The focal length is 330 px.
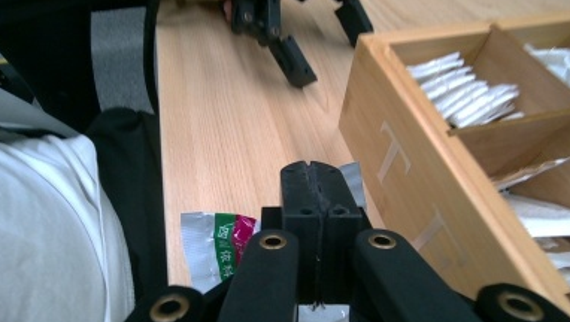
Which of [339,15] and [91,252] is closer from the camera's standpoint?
[91,252]

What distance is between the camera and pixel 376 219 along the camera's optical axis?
19.6cm

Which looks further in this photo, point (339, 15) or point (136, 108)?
point (136, 108)

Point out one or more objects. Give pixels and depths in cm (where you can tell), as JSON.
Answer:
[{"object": "wooden box", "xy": [414, 188], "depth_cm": 15.6}, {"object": "foil sachet", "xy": [220, 245]}]

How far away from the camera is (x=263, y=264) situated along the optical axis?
0.206 ft

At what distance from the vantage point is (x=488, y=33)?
190 mm

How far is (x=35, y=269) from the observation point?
0.546 ft

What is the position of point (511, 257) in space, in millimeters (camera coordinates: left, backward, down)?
(-75, -108, 32)

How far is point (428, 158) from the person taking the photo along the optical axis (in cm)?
14.1

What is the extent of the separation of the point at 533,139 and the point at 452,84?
4.6cm

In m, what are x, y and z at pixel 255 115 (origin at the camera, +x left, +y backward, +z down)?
(0.022, -0.246, -0.034)

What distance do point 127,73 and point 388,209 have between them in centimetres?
124.4

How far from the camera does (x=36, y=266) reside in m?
0.168

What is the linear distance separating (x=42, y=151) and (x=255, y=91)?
188 millimetres

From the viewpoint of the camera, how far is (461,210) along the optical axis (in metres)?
0.126

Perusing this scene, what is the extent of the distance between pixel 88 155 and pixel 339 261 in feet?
0.880

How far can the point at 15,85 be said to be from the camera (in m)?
1.114

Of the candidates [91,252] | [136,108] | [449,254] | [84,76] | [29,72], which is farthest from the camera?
[136,108]
